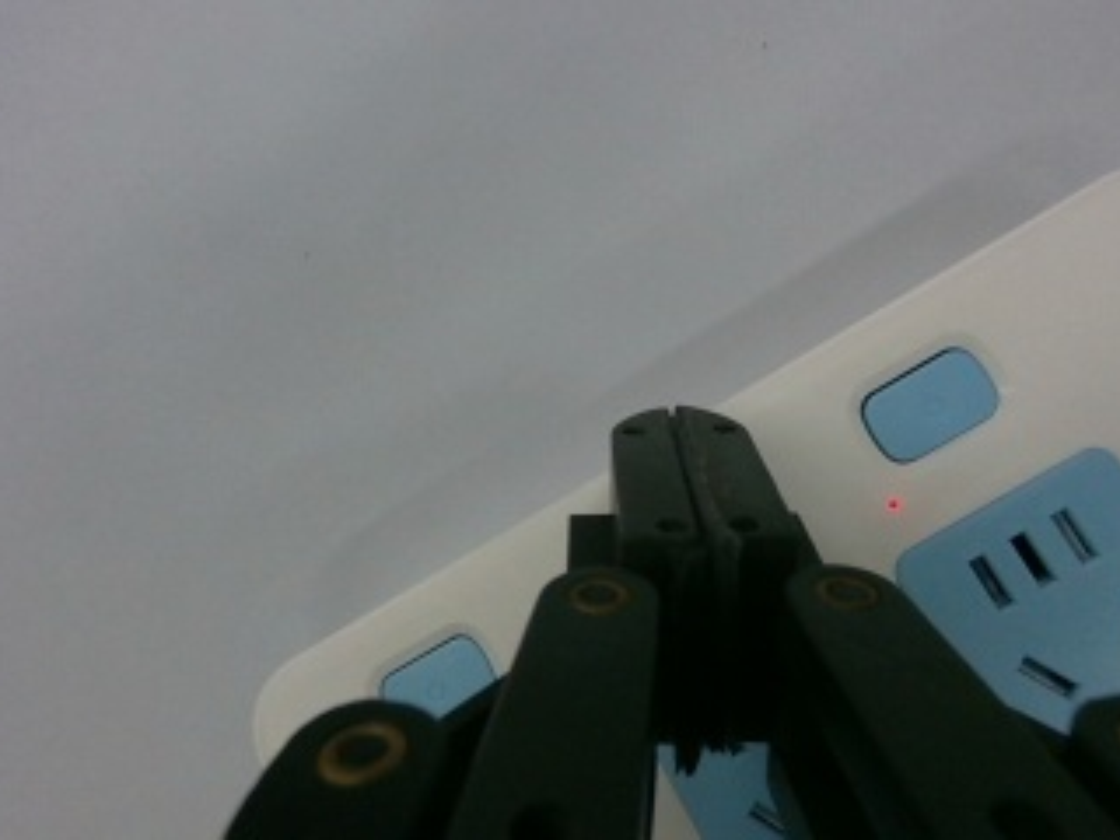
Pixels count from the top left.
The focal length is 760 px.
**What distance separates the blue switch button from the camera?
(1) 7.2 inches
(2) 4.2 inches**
2

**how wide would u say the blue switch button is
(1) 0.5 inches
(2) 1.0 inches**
1

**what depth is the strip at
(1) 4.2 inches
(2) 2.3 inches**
1

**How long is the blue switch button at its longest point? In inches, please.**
0.7 inches

